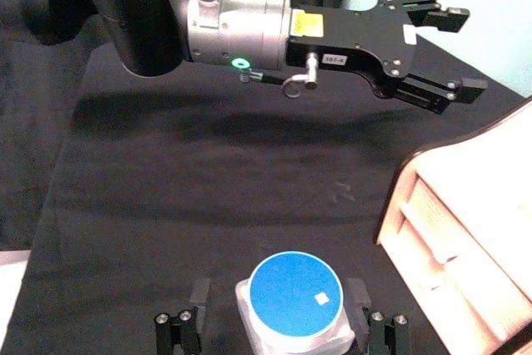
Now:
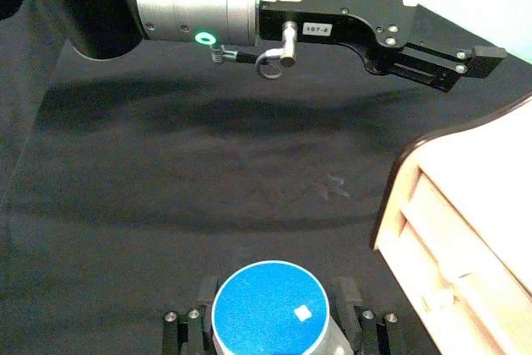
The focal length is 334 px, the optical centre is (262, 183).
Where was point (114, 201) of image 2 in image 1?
[148, 199]
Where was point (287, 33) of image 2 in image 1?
[310, 62]
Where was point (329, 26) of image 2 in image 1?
[345, 57]
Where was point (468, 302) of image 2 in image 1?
[454, 281]
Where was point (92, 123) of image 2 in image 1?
[122, 130]
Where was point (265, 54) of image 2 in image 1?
[292, 78]
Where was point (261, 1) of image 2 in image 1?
[290, 35]
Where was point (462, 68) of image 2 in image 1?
[452, 96]
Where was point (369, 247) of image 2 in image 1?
[373, 242]
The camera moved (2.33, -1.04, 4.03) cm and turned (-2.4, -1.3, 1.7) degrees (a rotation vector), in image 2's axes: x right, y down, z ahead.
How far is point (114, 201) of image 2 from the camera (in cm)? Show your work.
In image 1: (148, 199)
Lens distortion: small
Corrected for the turn = (148, 199) rotated by (2.4, 1.3, -1.7) degrees = (157, 188)
Disparity in x = 157 − 114 = 43 px
Pixels from centre = 157 − 262 = -105 px
Depth = (focal length × move right − pixels from centre × move ahead) ÷ disparity = (334 × 2.33 − (-105) × 4.03) ÷ 43 = (778.22 − (-423.15)) ÷ 43 = 1201.37 ÷ 43 = 27.9 cm
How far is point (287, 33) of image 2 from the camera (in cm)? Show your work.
In image 1: (310, 62)
Lens distortion: small
Corrected for the turn = (310, 62) rotated by (2.4, 1.3, -1.7) degrees = (315, 44)
Disparity in x = 315 − 287 = 28 px
Pixels from centre = 315 − 262 = 53 px
Depth = (focal length × move right − pixels from centre × move ahead) ÷ disparity = (334 × 2.33 − 53 × 4.03) ÷ 28 = (778.22 − 213.59) ÷ 28 = 564.63 ÷ 28 = 20.2 cm
